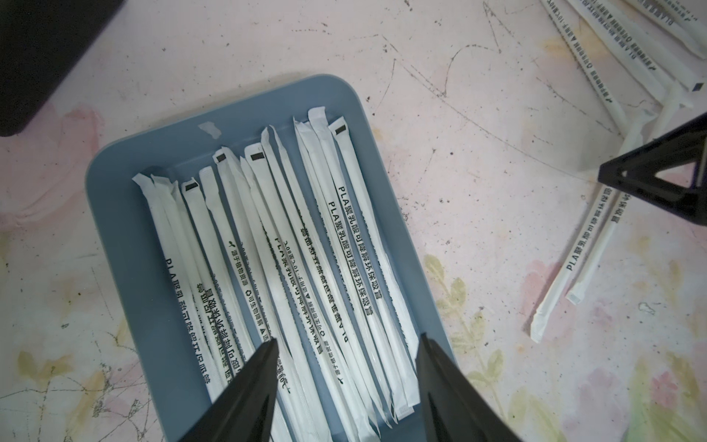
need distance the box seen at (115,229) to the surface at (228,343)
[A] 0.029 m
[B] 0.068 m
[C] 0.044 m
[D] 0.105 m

D

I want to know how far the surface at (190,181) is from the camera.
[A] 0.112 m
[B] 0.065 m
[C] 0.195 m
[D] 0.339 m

C

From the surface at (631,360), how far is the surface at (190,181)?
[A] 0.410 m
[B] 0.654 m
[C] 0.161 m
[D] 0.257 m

A

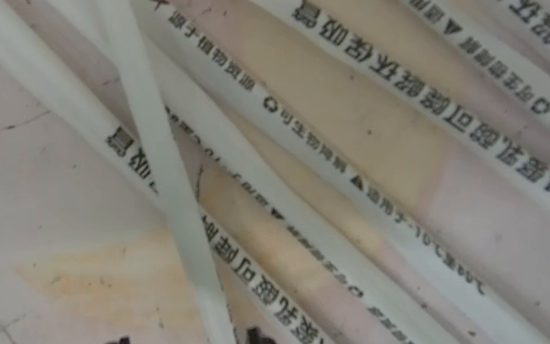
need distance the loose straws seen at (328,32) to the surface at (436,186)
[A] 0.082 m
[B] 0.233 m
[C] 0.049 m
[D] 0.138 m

C

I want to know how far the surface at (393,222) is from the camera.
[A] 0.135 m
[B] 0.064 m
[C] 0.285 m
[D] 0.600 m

A

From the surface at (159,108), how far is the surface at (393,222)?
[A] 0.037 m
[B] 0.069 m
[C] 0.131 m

B

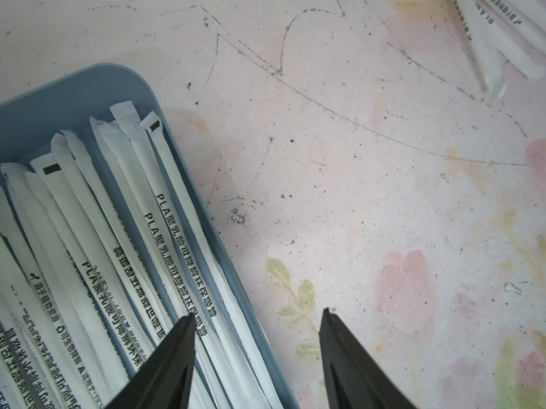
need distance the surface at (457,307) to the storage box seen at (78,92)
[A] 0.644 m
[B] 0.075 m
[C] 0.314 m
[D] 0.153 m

C

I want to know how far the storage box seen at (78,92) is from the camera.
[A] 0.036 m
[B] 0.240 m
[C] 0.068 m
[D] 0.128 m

D

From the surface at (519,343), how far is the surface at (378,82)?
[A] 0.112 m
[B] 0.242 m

B

